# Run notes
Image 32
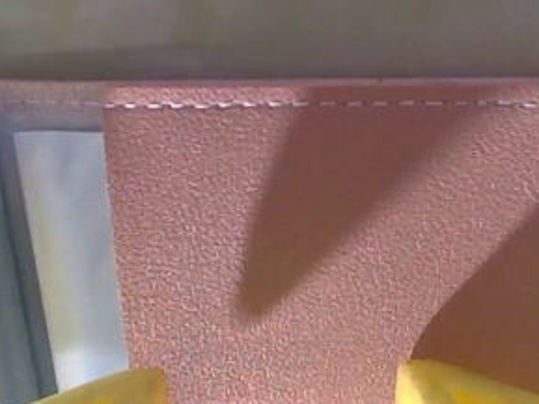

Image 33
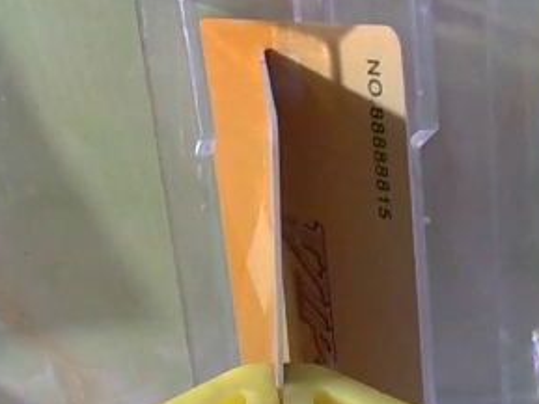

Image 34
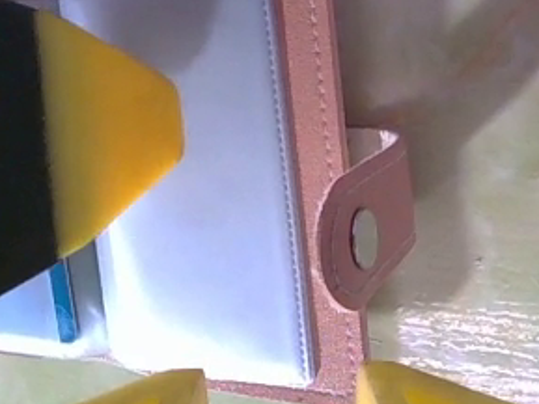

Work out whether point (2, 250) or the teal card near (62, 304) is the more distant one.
The teal card near (62, 304).
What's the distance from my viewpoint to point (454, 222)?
0.158 m.
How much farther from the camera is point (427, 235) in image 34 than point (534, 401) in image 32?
0.081 m.
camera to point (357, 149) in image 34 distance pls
0.160 m.
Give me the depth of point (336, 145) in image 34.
0.151 m.
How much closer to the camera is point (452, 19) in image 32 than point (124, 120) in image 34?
0.031 m.
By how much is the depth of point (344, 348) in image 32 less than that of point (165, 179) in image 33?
0.062 m.
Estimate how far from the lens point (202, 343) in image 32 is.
0.102 m.
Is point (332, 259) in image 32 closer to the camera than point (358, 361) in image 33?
Yes.
